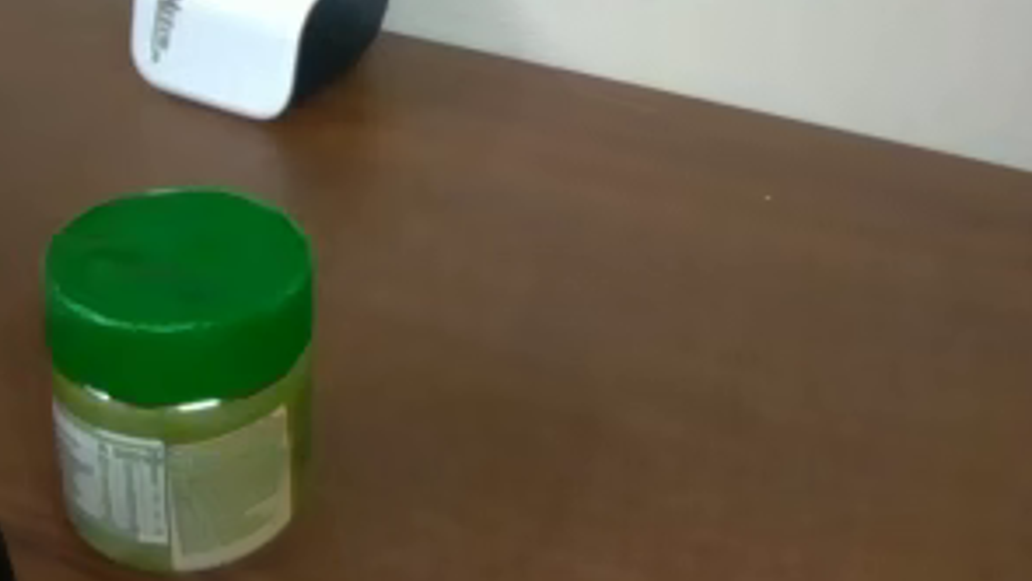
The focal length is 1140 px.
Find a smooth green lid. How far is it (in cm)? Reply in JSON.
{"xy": [180, 267], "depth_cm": 28.0}
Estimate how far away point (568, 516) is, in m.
0.340
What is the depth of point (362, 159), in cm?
51.8
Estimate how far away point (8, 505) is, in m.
0.315
